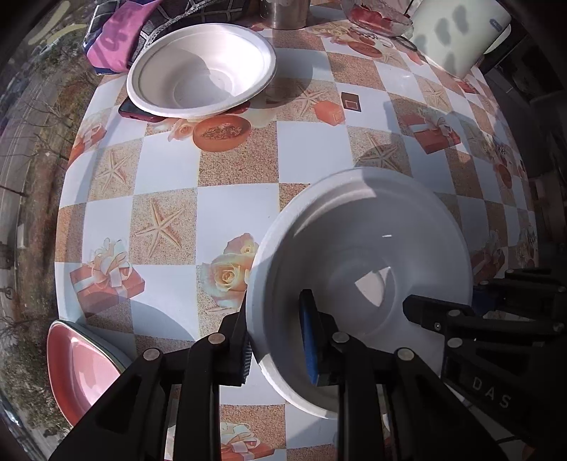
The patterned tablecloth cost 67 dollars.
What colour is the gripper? Black
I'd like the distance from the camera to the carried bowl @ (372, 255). about 13.5 cm
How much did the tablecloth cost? The tablecloth cost 67 dollars.
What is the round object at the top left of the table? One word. Bowl
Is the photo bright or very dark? Fairly bright
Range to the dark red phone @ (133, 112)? about 16.3 cm
